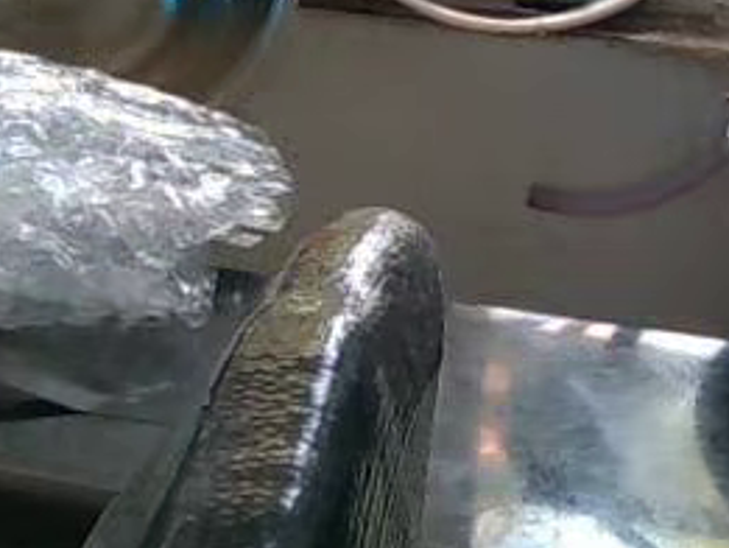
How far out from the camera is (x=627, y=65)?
59.2 cm

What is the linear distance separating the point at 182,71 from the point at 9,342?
21.7cm

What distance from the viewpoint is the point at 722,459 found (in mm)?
169

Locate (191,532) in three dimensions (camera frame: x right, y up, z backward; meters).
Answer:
(-0.009, -0.013, -0.061)

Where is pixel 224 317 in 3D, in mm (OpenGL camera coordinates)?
(-23, -7, -201)

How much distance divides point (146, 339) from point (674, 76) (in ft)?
1.495

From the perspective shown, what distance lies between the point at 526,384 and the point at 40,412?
7.7 centimetres

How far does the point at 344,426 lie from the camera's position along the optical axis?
0.068 metres

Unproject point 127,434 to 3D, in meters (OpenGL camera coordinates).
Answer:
(-0.034, -0.023, -0.176)

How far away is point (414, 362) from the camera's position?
8.7 centimetres

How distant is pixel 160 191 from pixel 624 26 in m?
0.442

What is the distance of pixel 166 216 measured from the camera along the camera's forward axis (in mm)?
201

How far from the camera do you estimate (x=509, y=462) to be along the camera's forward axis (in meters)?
0.169

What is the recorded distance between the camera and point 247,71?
0.377m

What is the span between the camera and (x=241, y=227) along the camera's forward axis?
20.6 cm

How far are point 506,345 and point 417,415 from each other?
4.72 inches

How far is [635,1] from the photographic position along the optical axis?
582mm

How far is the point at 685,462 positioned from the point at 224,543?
124 mm
